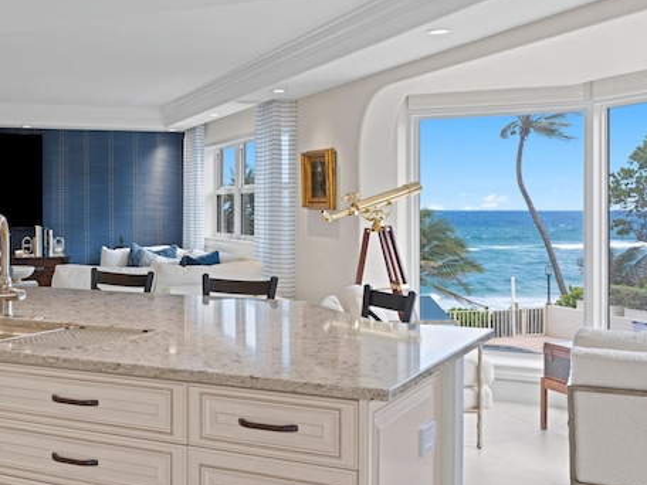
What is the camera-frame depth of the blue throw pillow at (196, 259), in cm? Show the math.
Edges: (178, 263), (219, 257)
Real span across the view ≈ 41.6 cm
Apparent span = sqrt((219 - 178)^2 + (263 - 257)^2) = 41 px
Focal length ≈ 800 px
Depth = focal length * real span / apparent span = 800 * 41.6 / 41 = 811.7 cm
